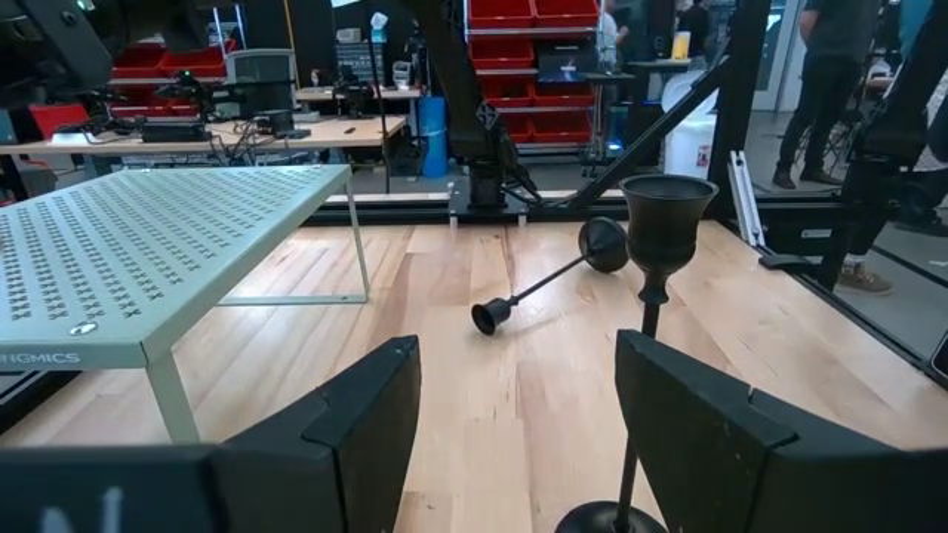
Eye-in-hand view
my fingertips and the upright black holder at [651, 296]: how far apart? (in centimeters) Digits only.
8.4
